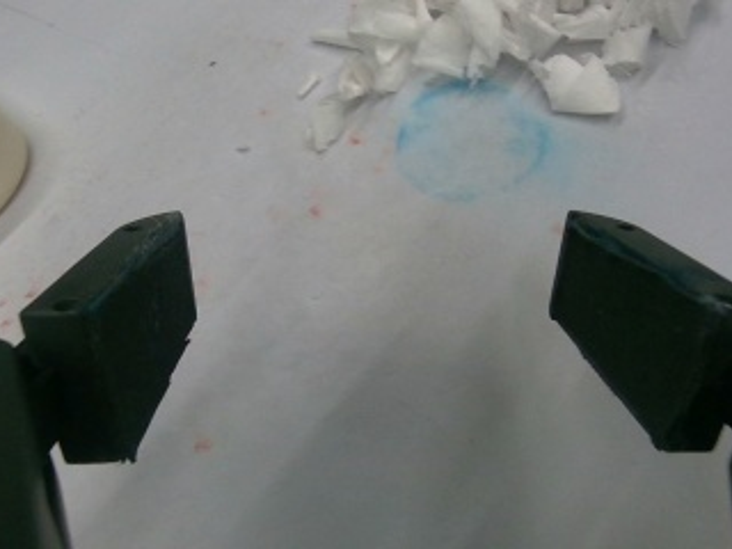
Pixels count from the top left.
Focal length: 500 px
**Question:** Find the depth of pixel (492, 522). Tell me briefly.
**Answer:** 0.105 metres or so.

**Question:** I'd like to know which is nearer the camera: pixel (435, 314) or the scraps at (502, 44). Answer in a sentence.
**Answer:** The closer one is pixel (435, 314).

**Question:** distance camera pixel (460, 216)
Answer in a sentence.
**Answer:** It's 0.142 metres away.

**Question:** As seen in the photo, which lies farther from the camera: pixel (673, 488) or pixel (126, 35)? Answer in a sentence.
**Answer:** It would be pixel (126, 35).

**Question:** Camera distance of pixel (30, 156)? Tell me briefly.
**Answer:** About 0.204 metres from the camera.

